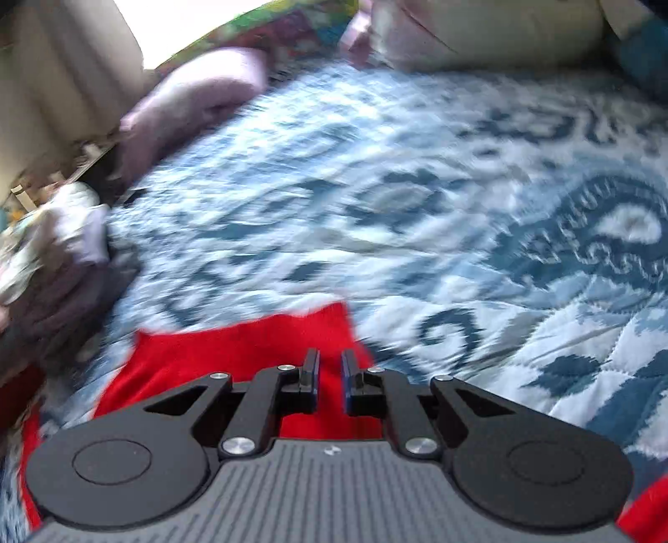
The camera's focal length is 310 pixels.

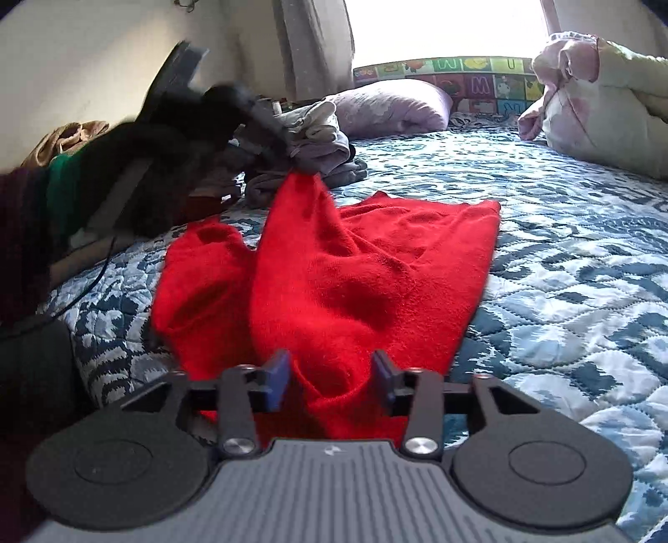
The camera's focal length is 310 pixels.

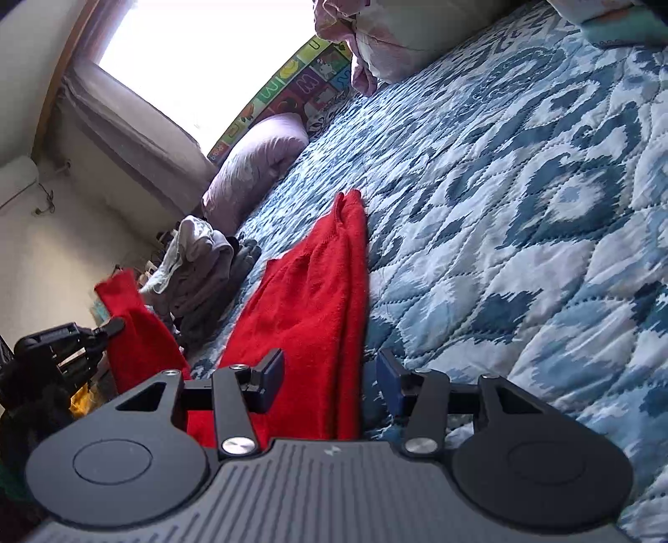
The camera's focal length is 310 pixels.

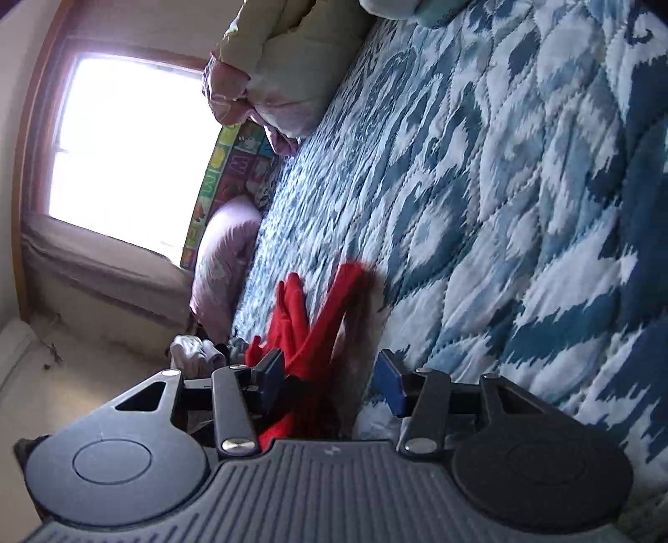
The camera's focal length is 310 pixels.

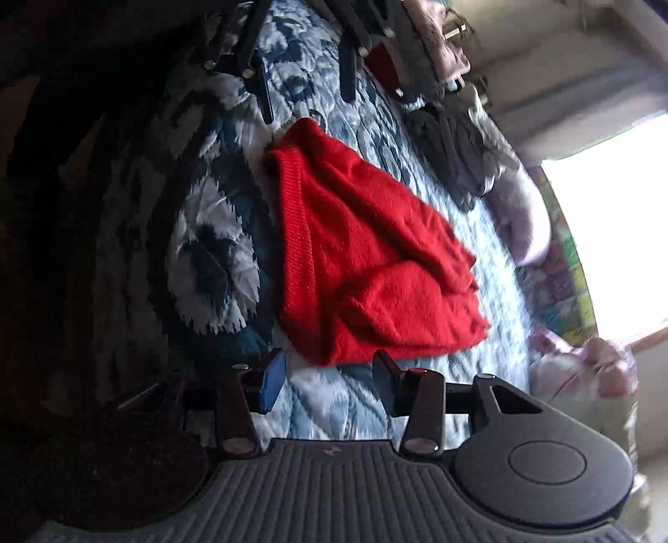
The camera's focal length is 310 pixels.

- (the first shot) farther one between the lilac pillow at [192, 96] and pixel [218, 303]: the lilac pillow at [192, 96]
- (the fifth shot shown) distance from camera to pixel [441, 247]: 35.7 centimetres
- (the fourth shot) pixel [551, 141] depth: 9.5 centimetres
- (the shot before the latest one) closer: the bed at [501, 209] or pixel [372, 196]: the bed at [501, 209]
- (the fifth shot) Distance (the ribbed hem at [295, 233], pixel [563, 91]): 221.6 centimetres
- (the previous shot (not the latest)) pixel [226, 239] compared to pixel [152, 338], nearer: pixel [226, 239]
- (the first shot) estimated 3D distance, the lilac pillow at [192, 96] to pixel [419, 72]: 73.8 centimetres
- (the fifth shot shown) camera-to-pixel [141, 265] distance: 14.3 centimetres
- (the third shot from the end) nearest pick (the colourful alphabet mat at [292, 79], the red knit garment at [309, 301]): the red knit garment
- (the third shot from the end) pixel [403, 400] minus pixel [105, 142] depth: -145.5 centimetres
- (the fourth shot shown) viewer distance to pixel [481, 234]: 12.9 centimetres
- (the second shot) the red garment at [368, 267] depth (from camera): 23.1 centimetres
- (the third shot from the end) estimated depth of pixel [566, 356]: 9.7 centimetres
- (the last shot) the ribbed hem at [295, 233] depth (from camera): 19.2 centimetres
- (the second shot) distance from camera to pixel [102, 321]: 29.8 centimetres
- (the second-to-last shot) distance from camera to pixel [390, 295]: 18.7 centimetres
